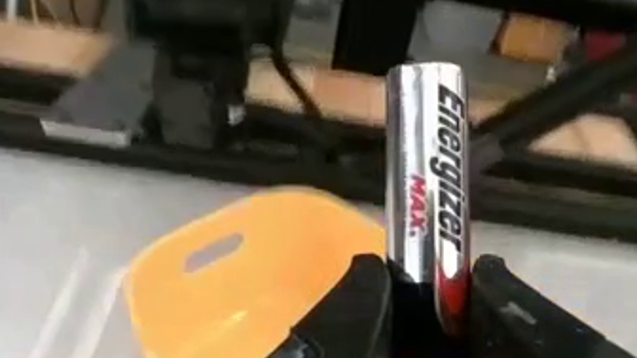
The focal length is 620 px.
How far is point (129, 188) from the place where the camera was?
356 millimetres

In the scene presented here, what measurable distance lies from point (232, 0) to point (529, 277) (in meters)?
0.222

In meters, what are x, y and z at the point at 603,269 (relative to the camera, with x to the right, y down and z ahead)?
(0.173, 0.055, 0.361)

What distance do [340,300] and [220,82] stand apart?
27.4 cm

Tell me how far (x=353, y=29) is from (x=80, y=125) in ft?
1.402

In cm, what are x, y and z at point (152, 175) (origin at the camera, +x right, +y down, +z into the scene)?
(-9.7, -0.2, 36.8)

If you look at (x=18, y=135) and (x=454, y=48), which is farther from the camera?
(x=454, y=48)

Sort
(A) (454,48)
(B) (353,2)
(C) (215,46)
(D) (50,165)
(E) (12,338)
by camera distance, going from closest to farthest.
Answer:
1. (E) (12,338)
2. (C) (215,46)
3. (D) (50,165)
4. (B) (353,2)
5. (A) (454,48)

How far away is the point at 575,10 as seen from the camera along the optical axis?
2.251ft

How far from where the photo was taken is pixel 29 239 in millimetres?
315

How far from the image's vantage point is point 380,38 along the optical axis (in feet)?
2.378

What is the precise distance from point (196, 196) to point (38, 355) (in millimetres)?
125

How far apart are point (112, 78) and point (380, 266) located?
0.348m

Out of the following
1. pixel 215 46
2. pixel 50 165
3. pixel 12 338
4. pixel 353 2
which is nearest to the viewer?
pixel 12 338

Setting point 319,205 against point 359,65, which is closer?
point 319,205

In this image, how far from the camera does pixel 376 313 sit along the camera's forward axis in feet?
0.260

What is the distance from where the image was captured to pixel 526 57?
2.382 meters

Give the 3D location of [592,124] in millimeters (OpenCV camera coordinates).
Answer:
(237, -47, 517)

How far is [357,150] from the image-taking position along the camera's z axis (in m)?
0.385

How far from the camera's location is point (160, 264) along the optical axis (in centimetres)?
23.4

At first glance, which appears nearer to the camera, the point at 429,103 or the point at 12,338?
the point at 429,103

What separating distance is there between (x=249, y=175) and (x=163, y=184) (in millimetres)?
50

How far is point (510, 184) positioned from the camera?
395 mm
